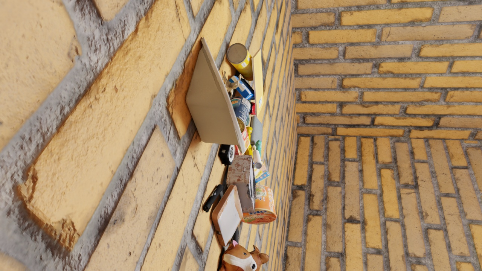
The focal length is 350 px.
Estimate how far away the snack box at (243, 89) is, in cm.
120.0
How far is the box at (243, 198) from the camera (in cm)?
113.2
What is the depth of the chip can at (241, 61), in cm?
119.3
